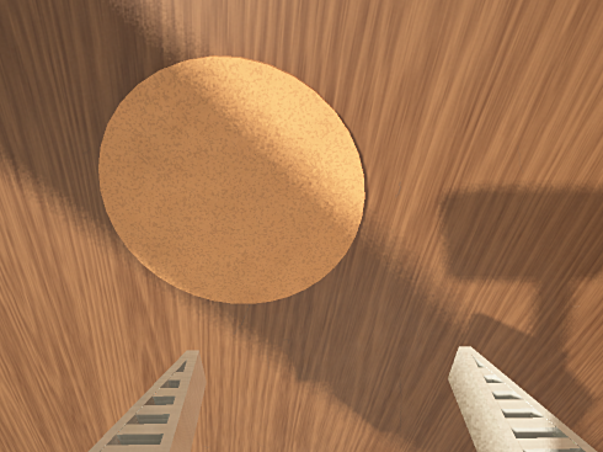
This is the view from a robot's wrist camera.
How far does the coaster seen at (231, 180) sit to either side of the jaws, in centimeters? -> 3.5 left
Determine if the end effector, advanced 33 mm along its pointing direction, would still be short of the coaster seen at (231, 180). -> yes
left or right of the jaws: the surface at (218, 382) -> left
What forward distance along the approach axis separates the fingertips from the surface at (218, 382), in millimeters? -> 54
